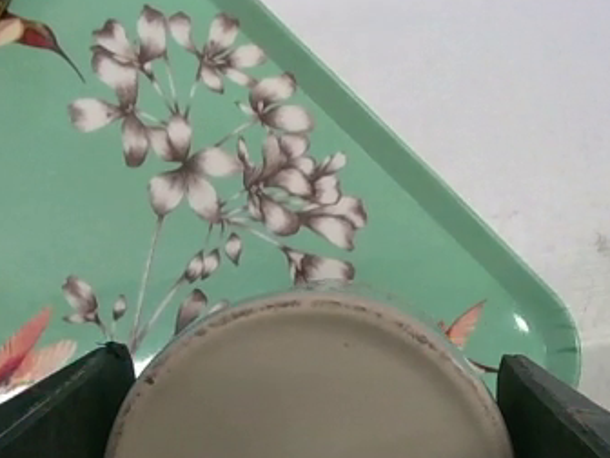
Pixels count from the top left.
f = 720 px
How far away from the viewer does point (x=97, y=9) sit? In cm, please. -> 36.7 cm
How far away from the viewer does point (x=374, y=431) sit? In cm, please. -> 11.8 cm
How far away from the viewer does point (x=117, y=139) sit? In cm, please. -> 35.2 cm
